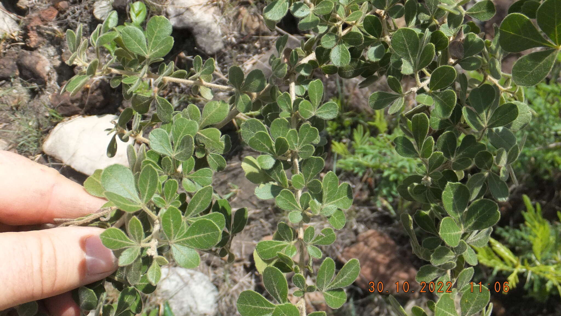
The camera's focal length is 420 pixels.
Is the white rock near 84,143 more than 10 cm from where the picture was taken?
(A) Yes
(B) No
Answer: A
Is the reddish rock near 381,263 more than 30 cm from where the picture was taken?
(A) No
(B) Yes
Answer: A
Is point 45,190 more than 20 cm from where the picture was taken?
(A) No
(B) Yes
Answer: A
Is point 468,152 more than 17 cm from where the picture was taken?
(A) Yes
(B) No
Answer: B
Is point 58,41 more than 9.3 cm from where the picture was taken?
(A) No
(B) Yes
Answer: B
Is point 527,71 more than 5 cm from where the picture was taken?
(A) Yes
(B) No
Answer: A
